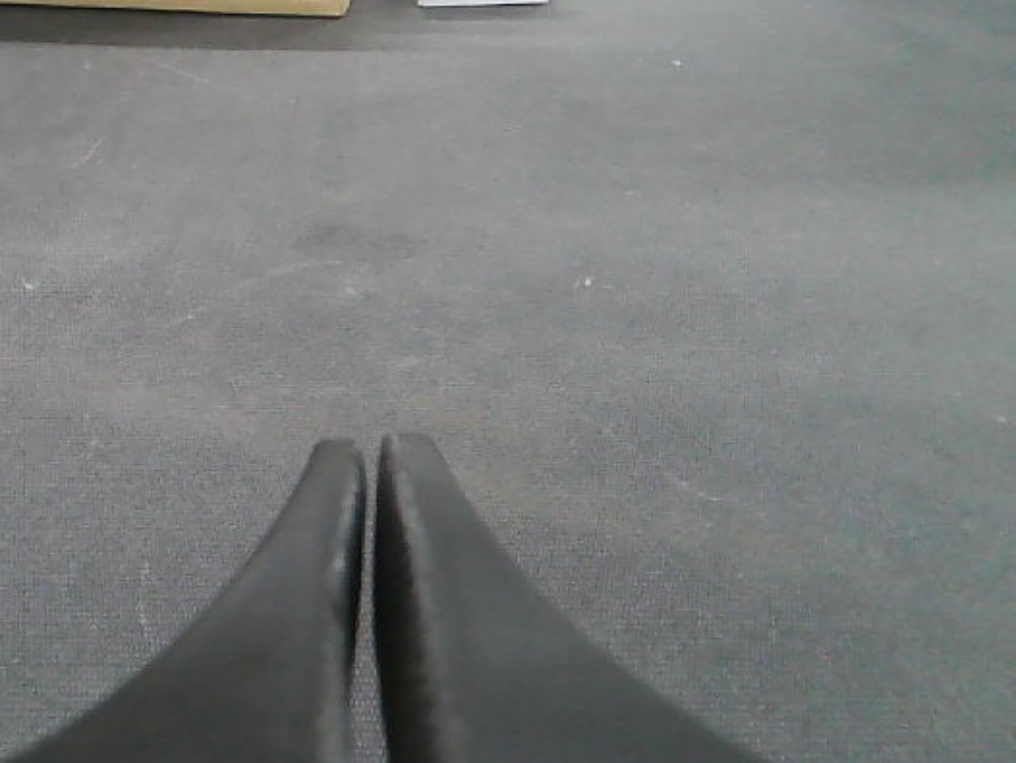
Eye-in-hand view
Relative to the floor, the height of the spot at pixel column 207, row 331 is zero inches.
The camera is nine inches above the floor.
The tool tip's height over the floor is six inches.
